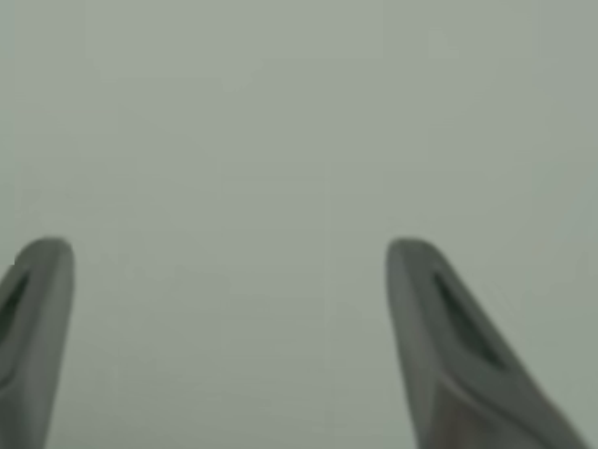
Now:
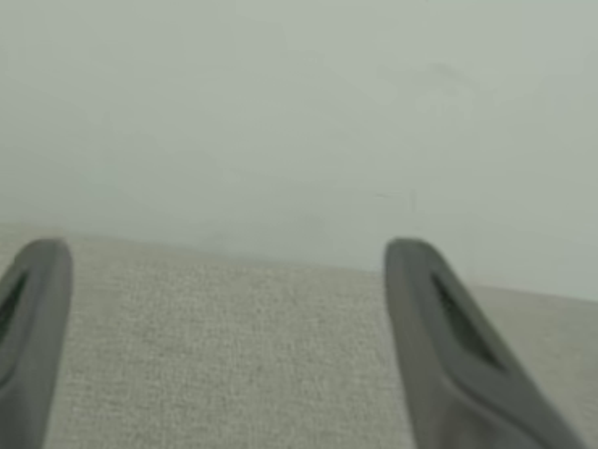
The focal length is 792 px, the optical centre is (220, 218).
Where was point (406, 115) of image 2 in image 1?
out of view
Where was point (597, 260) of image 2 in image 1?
out of view
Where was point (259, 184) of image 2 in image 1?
out of view
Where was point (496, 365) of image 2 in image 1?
on the gripper
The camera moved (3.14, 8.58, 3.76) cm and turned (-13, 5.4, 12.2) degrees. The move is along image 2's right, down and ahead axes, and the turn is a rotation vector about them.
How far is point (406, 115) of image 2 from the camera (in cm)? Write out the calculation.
Match in image 1: out of view, so can't triangulate
Estimated depth ≈ 58.2 cm
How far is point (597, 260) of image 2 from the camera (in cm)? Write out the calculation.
Match in image 1: out of view, so can't triangulate
Estimated depth ≈ 62.8 cm
